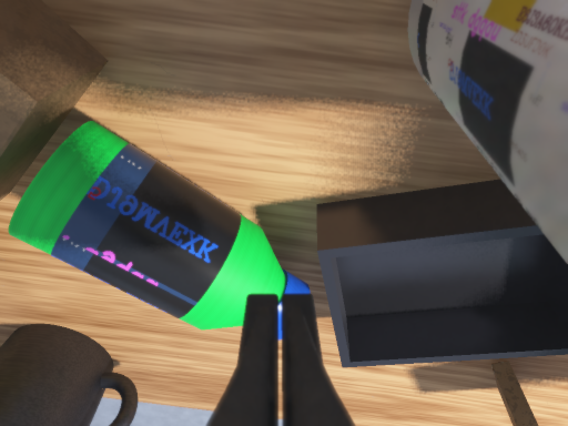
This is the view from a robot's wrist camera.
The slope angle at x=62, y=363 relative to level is 88 deg.
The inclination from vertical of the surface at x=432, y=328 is 0 deg.
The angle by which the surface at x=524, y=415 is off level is 90 deg.
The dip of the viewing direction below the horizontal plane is 54 deg.
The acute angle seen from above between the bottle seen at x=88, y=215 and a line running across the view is 38 deg.
